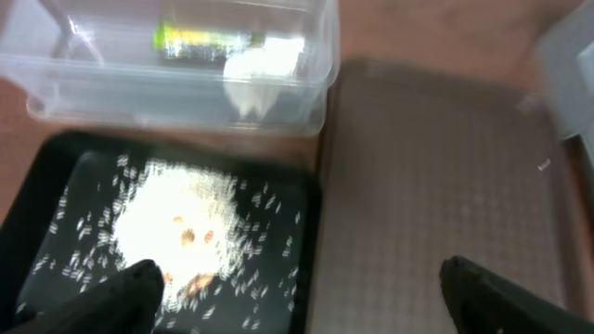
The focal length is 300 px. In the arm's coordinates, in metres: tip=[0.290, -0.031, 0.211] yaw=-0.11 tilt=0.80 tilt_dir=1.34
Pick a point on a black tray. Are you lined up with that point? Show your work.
Black tray: pixel (38, 200)
Where the gripper would land if it went straight down: (270, 273)
Gap right in the image ~ -0.222 m
Gap up in the image ~ 0.063 m
Image right, in the arm's axes = (cos(yaw), sin(yaw)) = (cos(-0.11), sin(-0.11)) = (0.994, -0.110)
Image up, in the arm's axes = (-sin(yaw), cos(yaw)) = (0.110, 0.994)
Move = gap right * image right + gap up * image up = -0.222 * (0.994, -0.110) + 0.063 * (0.110, 0.994) = (-0.214, 0.087) m
Target = tip + move = (0.290, -0.031) + (-0.214, 0.087) = (0.076, 0.056) m
Length of the move = sqrt((-0.214)**2 + 0.087**2) = 0.231 m
Lined up (within 0.02 m)? 0.231 >= 0.02, so no
